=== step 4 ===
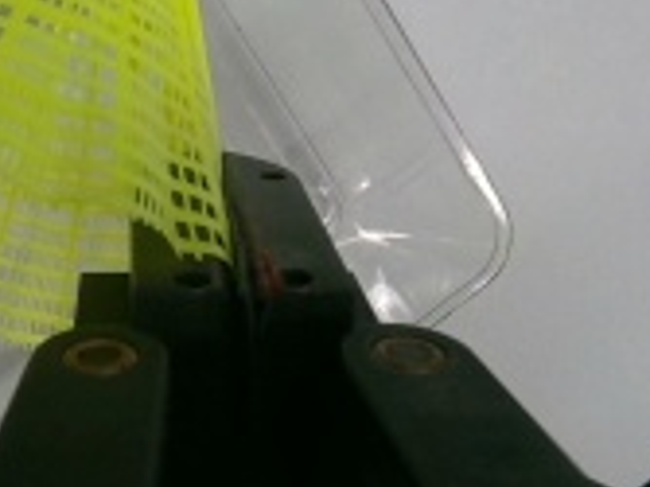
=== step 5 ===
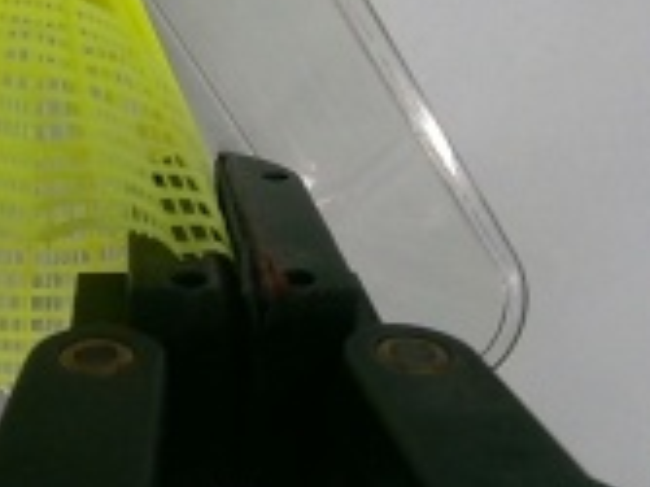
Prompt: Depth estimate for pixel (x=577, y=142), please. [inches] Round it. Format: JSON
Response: {"estimate_in": 8}

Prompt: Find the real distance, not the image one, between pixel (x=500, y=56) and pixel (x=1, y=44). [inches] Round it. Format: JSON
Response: {"estimate_in": 5}

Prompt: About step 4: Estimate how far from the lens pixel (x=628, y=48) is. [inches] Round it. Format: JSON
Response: {"estimate_in": 11}

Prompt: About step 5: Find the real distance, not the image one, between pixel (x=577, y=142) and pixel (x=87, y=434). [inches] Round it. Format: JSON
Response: {"estimate_in": 7}

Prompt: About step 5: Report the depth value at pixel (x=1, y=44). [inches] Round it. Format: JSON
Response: {"estimate_in": 4}

